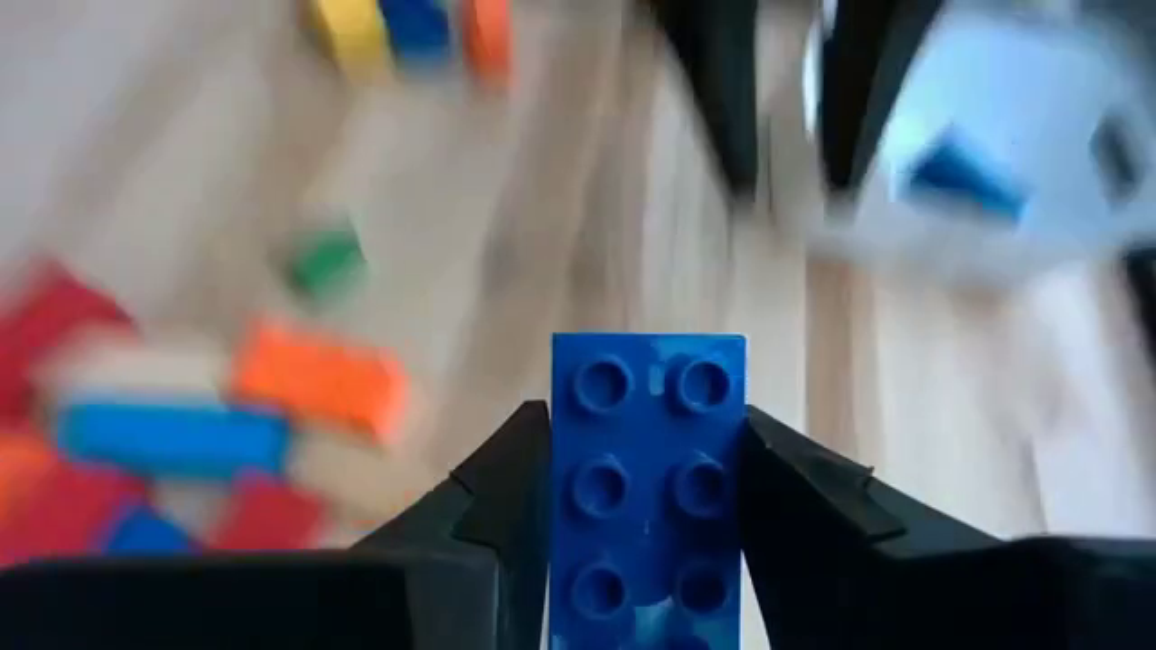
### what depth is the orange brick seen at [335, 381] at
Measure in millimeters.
236 millimeters

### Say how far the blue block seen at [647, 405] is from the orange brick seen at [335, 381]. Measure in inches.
7.1 inches

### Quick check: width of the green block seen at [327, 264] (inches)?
1.3 inches

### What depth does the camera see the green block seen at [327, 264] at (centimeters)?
25.7 centimeters

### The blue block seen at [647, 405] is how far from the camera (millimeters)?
95 millimeters

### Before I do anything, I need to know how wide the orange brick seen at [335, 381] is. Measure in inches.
1.3 inches

